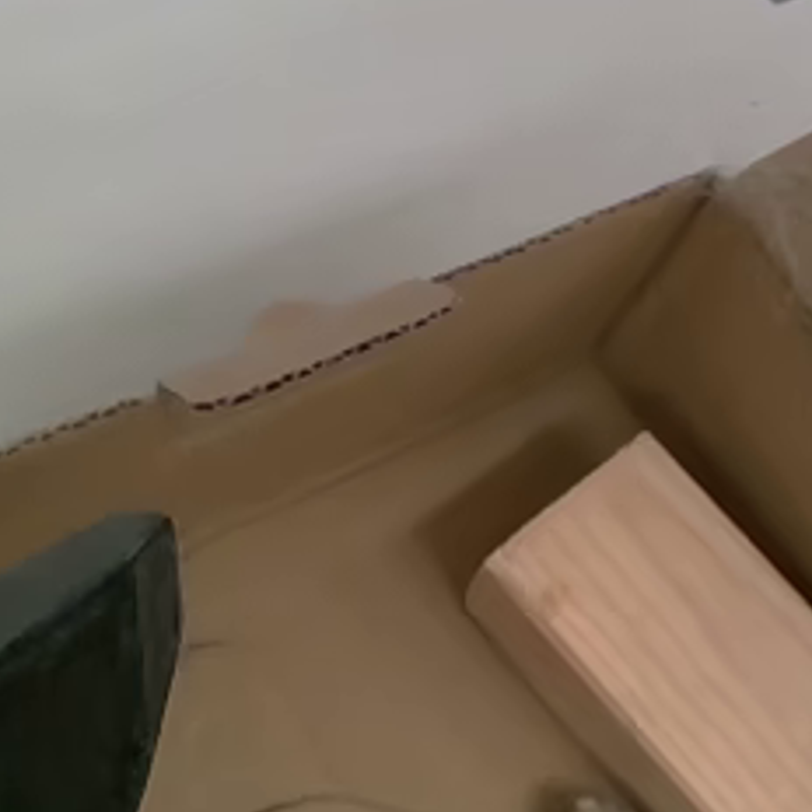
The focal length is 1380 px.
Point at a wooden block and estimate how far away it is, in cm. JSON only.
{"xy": [631, 600], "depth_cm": 35.0}
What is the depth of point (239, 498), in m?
0.36
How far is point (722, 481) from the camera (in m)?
0.39
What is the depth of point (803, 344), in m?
0.33
